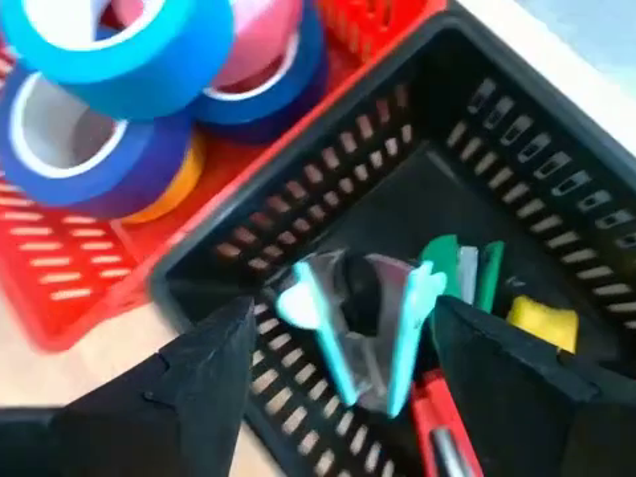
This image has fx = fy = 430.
Point (204, 98): more than 20 centimetres from the lens or not? no
Estimate the distance between the camera and point (460, 223). Use cm. 15.6
Which is closer to where the photo was taken from, point (437, 217) or point (635, 237)? point (635, 237)
Could you check which is nearer to the camera, point (505, 146) or point (119, 347)? point (505, 146)
